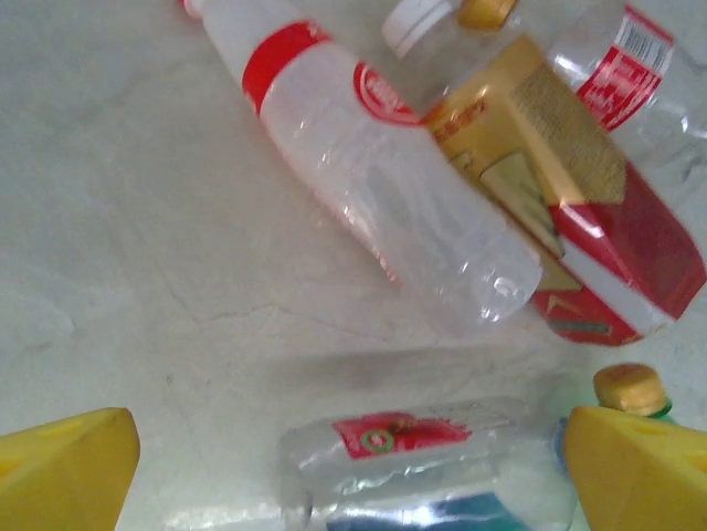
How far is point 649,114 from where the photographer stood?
0.211m

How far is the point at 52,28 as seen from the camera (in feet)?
0.598

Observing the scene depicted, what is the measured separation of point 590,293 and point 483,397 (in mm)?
79

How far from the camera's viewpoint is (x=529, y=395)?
0.239 meters

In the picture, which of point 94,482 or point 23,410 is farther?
point 23,410

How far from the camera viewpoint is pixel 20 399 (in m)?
0.171

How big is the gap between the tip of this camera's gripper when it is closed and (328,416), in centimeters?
11.9

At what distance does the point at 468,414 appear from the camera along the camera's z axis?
19.4 centimetres

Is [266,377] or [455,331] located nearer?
[455,331]

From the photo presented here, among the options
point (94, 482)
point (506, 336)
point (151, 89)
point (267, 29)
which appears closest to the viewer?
point (94, 482)

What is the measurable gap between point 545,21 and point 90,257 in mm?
280

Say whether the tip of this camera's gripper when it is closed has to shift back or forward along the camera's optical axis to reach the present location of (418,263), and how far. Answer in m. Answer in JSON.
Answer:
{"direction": "forward", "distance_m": 0.080}

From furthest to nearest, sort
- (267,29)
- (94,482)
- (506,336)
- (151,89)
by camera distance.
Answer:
1. (506,336)
2. (151,89)
3. (267,29)
4. (94,482)

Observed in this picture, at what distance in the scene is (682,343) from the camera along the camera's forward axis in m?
0.274

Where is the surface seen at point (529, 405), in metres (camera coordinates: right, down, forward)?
(0.101, 0.077, 0.239)

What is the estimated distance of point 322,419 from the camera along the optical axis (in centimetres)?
20.5

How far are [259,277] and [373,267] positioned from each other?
2.23 inches

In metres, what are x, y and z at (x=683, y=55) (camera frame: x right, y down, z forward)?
(0.161, -0.101, 0.206)

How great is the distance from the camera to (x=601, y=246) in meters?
0.180

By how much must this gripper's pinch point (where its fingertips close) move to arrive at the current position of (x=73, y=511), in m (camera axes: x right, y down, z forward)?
(-0.047, 0.006, -0.020)

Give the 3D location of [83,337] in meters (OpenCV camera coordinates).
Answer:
(-0.109, 0.029, 0.178)

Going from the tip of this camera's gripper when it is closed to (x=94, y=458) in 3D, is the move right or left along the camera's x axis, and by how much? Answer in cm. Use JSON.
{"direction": "left", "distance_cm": 4.7}

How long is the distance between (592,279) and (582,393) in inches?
3.89

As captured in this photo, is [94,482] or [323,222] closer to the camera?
[94,482]

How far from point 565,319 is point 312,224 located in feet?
0.433

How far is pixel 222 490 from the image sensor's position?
0.190 m
